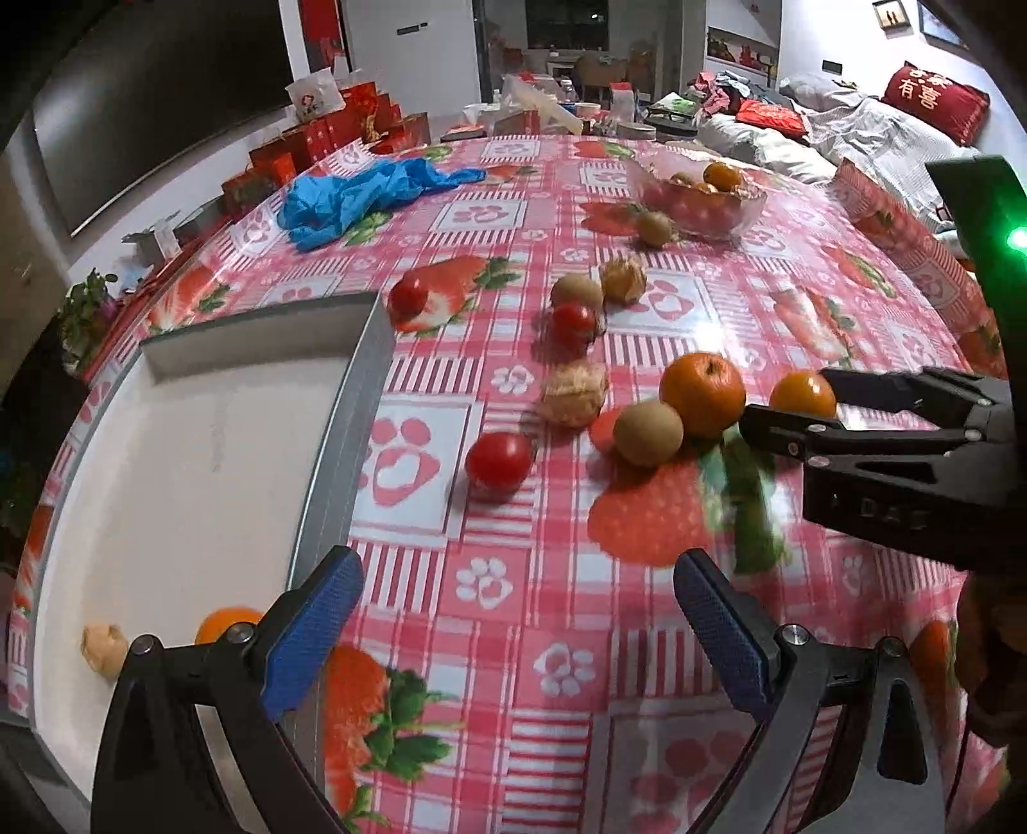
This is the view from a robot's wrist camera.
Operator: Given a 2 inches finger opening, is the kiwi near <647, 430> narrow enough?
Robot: yes
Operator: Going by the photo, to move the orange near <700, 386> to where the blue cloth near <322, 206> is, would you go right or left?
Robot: left
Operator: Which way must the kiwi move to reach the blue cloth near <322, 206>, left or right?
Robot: left
